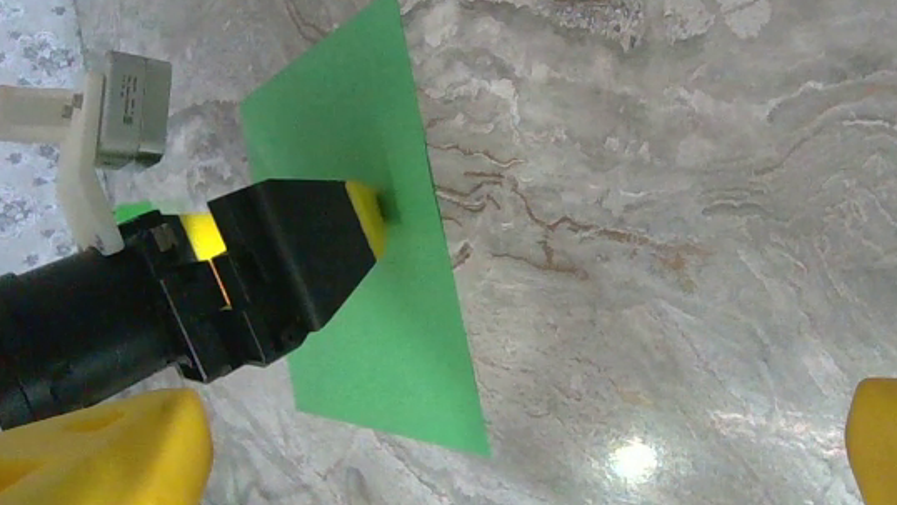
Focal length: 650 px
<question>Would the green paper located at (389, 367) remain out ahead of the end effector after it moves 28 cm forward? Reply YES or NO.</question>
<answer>NO</answer>
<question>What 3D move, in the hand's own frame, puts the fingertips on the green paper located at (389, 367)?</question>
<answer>Left 6.4 cm, down 14.8 cm and forward 17.3 cm</answer>
